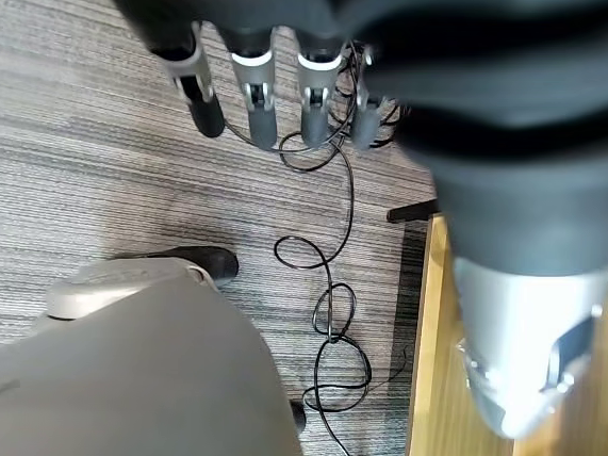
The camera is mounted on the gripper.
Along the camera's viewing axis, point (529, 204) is 7.7 centimeters out.
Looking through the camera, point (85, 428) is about 8.5 centimeters away.
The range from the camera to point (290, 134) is 60.8 centimeters.
